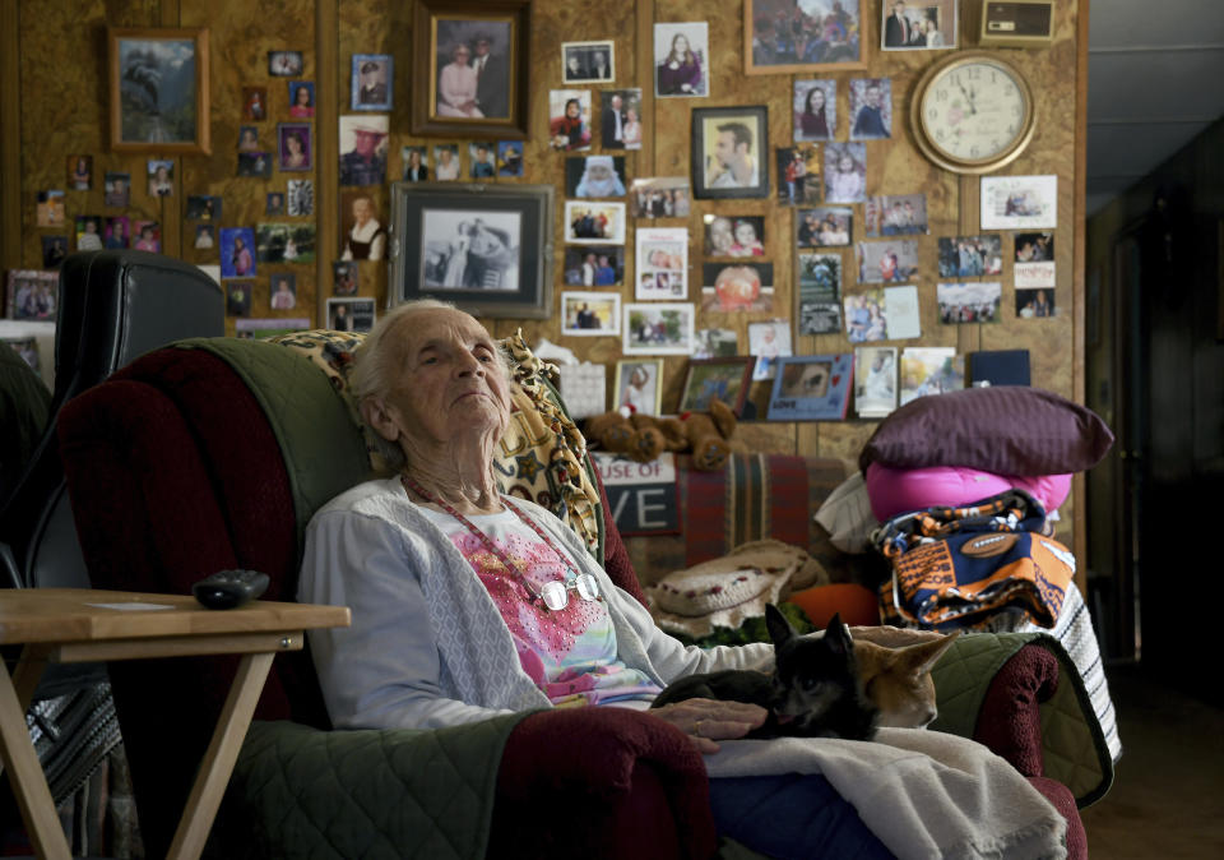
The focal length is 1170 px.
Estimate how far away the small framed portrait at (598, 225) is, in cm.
394.7
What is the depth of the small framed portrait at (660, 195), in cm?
393.4
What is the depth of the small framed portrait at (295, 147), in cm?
399.4
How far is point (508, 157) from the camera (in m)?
3.965
